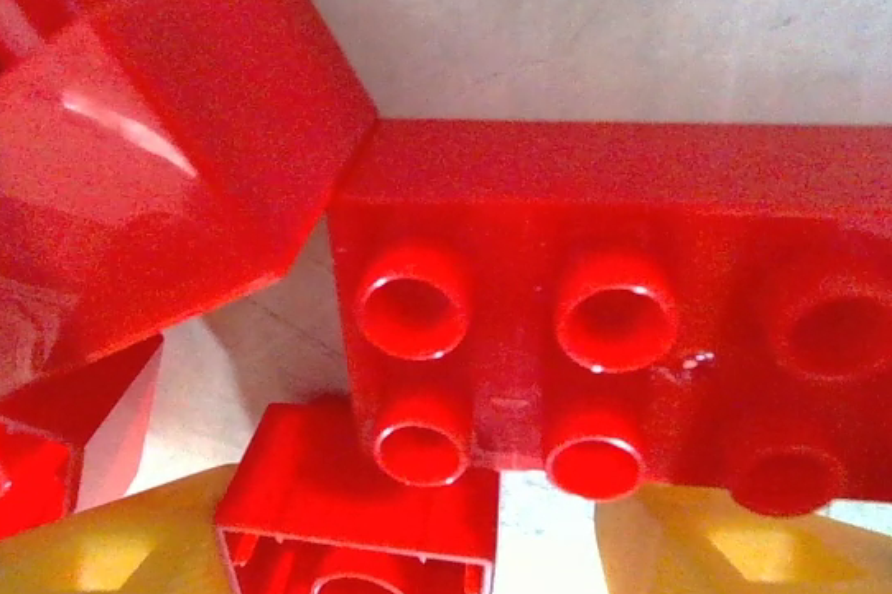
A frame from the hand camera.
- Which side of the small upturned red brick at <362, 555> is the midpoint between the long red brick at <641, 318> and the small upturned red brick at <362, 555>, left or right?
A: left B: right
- B
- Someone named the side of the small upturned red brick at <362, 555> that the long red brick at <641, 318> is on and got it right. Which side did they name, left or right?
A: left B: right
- B
